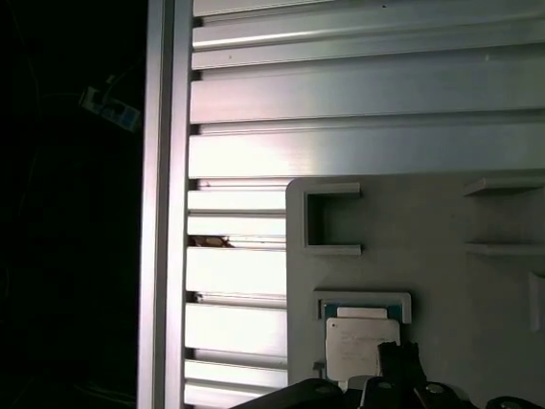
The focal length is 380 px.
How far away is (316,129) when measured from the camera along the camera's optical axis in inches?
9.41

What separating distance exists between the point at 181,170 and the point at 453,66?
6.97 inches

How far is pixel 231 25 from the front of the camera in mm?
256

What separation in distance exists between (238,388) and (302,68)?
20.8 centimetres

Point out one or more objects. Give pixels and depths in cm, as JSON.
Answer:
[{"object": "cpu", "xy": [353, 350], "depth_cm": 21.0}]

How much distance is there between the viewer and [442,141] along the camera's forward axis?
0.731ft

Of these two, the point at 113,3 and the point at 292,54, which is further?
the point at 113,3

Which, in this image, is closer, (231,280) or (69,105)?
(231,280)

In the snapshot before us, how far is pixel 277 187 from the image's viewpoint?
24.2 cm

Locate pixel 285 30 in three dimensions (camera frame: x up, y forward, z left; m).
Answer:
(0.113, 0.247, -0.009)

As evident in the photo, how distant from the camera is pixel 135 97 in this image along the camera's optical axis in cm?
107.1

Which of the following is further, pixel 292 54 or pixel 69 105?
pixel 69 105

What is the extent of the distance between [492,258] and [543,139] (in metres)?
0.070

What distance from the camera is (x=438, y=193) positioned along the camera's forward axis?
0.217 meters

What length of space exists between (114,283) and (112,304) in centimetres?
6.1

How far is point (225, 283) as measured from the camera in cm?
24.4

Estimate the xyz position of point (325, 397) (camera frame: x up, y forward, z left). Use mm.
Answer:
(-51, 97, -14)

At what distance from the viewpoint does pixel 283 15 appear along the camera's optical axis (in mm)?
249
